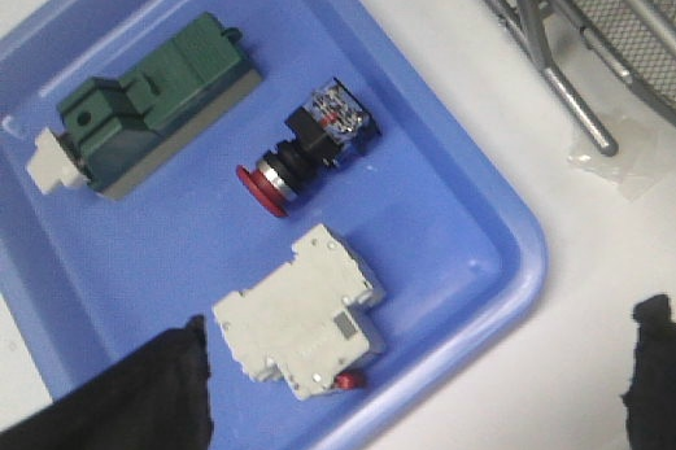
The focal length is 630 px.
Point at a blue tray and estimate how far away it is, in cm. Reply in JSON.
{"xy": [99, 274], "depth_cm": 38.3}
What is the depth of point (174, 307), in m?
0.368
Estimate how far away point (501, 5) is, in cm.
34.8
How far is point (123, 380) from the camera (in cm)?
8.5
